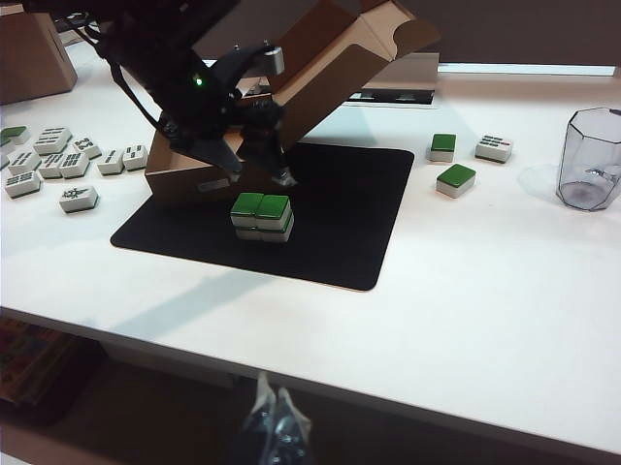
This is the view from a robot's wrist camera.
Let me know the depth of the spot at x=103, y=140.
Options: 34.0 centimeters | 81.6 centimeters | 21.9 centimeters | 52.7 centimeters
81.6 centimeters
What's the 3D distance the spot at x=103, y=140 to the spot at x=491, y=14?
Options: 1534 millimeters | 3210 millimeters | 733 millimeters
733 millimeters
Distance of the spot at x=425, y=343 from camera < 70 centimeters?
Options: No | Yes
Yes
